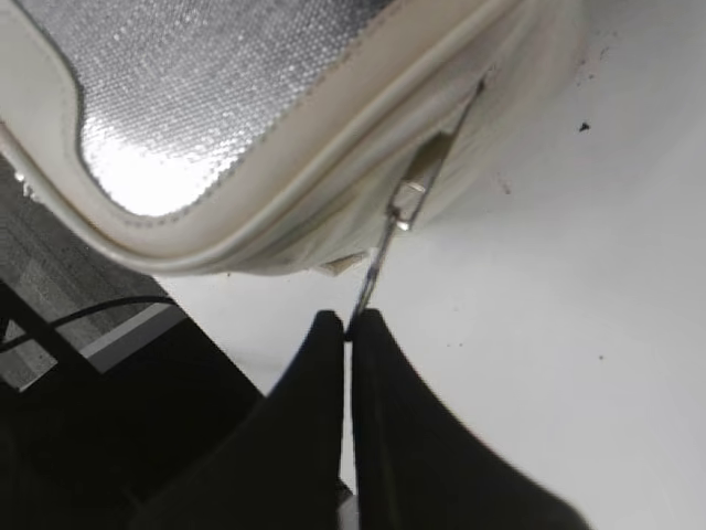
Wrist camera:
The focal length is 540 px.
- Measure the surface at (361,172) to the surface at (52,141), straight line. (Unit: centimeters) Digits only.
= 8.2
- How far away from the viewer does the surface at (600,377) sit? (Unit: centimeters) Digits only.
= 21.3
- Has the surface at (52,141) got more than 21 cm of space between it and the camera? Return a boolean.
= False
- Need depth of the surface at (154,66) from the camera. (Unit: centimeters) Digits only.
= 12.2
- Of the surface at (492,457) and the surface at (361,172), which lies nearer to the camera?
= surface at (492,457)
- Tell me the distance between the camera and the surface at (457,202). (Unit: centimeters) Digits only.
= 23.0
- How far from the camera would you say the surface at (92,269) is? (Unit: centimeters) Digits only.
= 123.9
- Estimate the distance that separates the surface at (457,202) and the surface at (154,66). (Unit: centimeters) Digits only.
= 14.1
